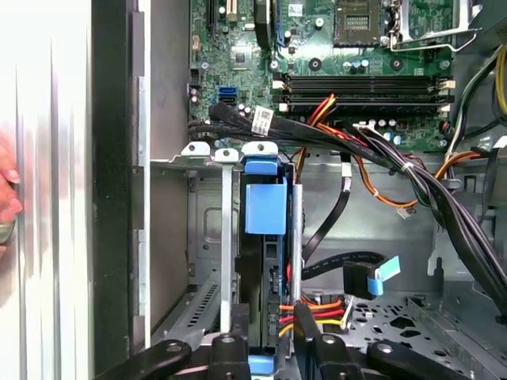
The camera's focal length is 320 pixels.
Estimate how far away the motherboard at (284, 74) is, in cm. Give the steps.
Real size: about 23.9 cm
Edge pixels: (190, 73), (450, 76)
Apparent size = sqrt((450 - 190)^2 + (76 - 73)^2) = 260 px
Depth = focal length * real size / apparent size = 320 * 23.9 / 260 = 29.4 cm
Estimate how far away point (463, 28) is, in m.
0.260
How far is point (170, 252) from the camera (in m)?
0.260
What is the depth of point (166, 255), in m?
0.250
